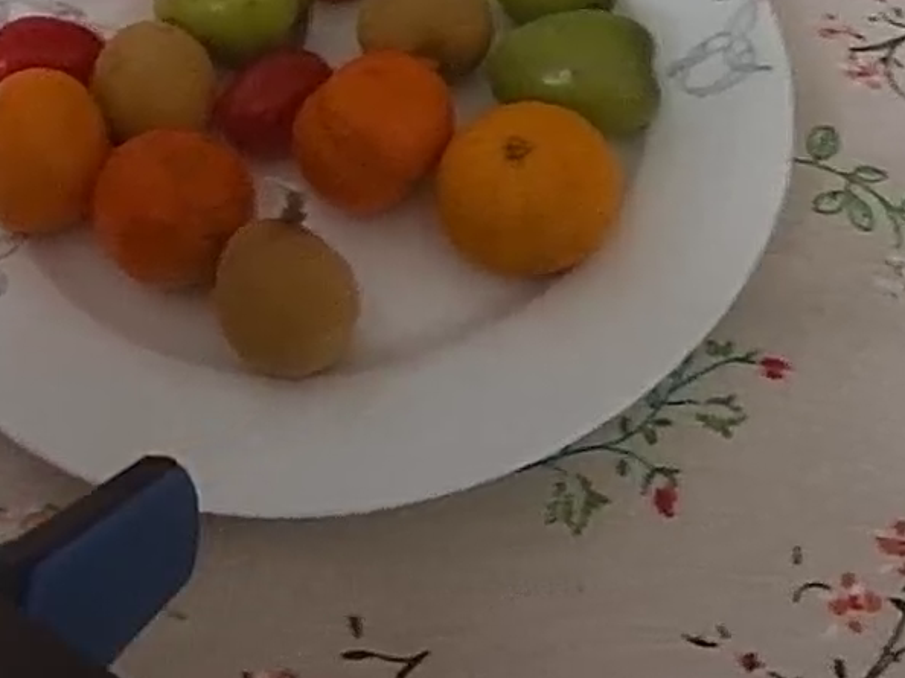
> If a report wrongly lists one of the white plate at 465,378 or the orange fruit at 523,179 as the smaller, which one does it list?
the white plate
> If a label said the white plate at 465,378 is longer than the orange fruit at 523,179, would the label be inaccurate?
no
